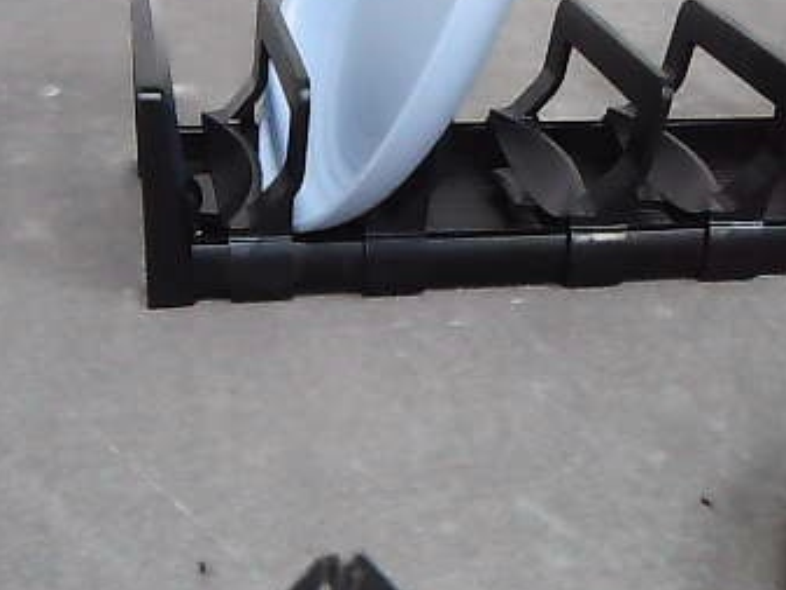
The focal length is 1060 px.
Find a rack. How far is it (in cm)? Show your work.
Pixel: (633, 194)
Endpoints: (595, 14), (608, 282)
Span in the image = sqrt((608 - 595)**2 + (282 - 14)**2) = 268 px
Physical span ~ 11.2 cm
Distance = focal length * physical span / span in the image = 1060 * 11.2 / 268 = 44.3 cm
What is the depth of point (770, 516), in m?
0.31
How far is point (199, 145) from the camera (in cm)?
44.4
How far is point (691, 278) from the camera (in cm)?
41.7
